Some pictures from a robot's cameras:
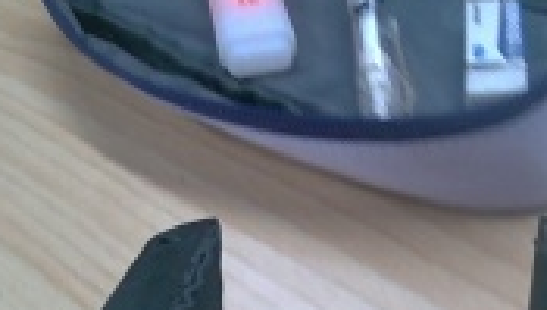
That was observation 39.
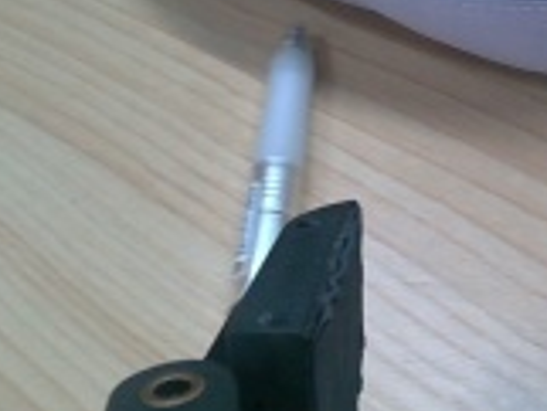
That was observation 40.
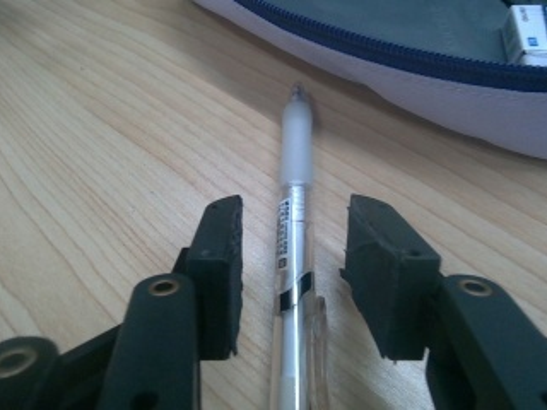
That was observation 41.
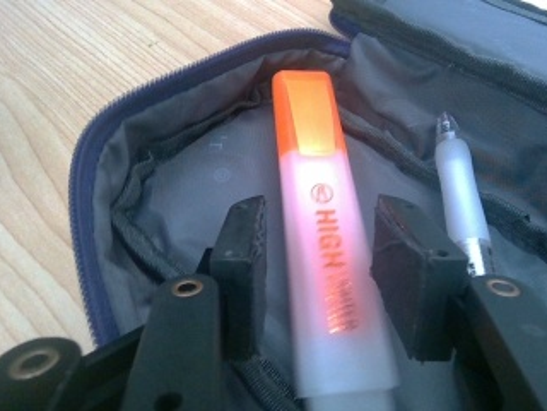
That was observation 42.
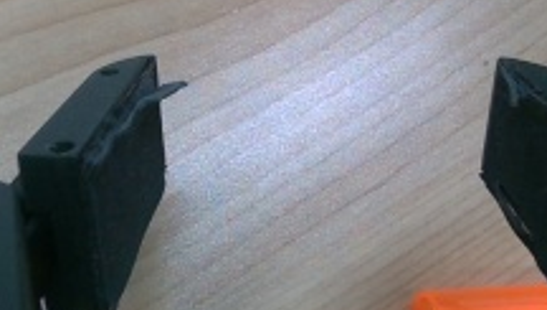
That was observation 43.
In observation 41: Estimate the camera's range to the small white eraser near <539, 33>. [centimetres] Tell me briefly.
14.7 centimeters from the camera.
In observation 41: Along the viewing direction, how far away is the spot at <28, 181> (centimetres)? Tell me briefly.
14.1 centimeters, roughly.
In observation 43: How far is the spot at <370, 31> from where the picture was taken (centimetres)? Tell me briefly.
Looks like 14.8 centimeters.
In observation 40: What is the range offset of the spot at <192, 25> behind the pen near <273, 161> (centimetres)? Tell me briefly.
Estimated 5.7 centimeters.
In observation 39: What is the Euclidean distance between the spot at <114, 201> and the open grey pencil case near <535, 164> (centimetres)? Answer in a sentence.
That's roughly 12.5 centimeters.
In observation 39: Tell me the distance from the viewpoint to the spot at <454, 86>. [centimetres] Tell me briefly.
Roughly 20.7 centimeters from the viewpoint.
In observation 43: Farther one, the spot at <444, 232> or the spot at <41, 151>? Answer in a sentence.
It's the spot at <444, 232>.
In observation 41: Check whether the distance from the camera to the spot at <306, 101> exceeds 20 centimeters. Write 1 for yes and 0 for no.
0
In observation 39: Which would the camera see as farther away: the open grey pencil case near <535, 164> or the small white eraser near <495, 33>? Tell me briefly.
Farther: the small white eraser
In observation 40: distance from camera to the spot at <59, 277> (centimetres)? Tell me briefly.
Somewhere near 18.1 centimeters.
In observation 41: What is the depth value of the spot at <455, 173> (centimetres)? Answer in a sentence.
That's 13.4 centimeters.
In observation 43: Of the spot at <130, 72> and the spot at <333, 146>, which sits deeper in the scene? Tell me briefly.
The spot at <333, 146>, I'd say.
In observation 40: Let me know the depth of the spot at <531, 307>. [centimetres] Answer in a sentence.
It's roughly 14.0 centimeters from the lens.
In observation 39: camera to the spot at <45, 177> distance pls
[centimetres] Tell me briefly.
Approximately 22.8 centimeters.
